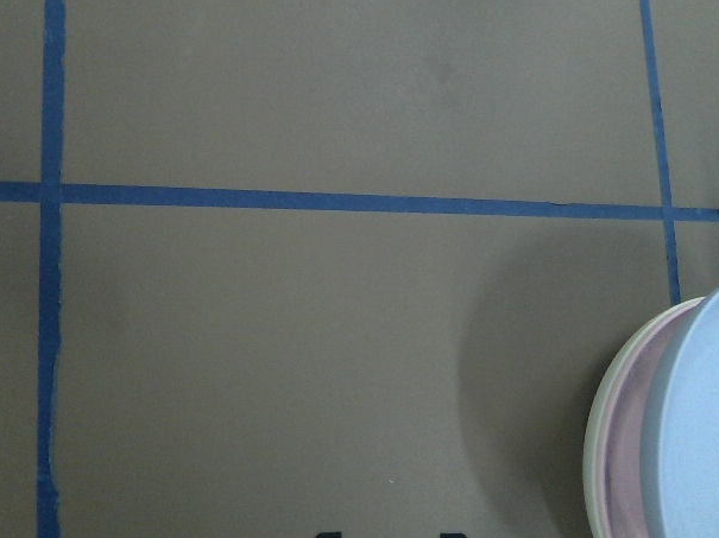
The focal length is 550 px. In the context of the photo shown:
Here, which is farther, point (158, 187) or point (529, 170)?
point (529, 170)

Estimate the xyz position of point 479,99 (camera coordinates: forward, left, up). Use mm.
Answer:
(360, -78, 111)

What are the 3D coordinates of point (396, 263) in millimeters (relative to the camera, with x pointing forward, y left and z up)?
(330, -22, 4)

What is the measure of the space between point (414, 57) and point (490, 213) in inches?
4.30

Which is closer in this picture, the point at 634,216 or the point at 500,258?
the point at 500,258

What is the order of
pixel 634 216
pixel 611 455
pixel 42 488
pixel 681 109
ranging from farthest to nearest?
pixel 681 109 > pixel 634 216 > pixel 611 455 > pixel 42 488

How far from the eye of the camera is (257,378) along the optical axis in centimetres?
29.7

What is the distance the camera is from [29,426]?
10.21 inches

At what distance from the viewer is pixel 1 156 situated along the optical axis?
26.7 cm

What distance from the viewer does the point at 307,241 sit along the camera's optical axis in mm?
313

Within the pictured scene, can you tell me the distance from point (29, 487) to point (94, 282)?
3.95 inches

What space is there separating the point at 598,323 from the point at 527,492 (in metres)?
0.120

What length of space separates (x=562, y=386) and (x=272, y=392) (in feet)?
0.619

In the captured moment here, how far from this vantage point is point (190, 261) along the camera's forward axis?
291mm

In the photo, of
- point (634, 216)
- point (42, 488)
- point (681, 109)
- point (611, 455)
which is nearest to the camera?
point (42, 488)

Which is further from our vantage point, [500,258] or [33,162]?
[500,258]

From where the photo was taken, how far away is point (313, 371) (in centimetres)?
30.7

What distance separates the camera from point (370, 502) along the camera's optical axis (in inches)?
12.22

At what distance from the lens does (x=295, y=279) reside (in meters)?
0.309

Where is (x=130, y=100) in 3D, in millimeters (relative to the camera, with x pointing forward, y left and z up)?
(289, 121, 89)

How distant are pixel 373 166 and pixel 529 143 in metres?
0.114

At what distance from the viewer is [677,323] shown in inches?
14.11
